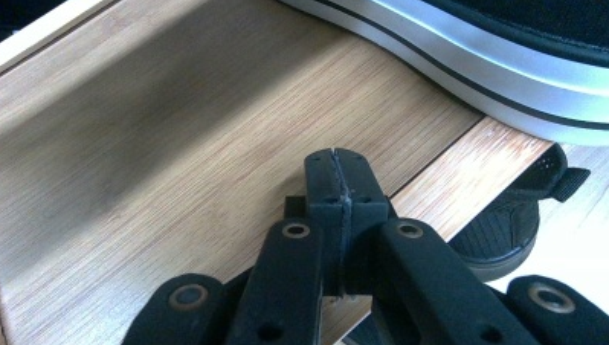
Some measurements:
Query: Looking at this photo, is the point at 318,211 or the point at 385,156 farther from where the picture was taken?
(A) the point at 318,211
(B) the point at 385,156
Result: B
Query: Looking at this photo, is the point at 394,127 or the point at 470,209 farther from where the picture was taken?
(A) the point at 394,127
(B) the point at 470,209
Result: A
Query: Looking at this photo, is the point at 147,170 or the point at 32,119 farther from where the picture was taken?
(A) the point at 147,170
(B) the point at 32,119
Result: B
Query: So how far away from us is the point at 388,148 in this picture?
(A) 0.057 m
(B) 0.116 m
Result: B
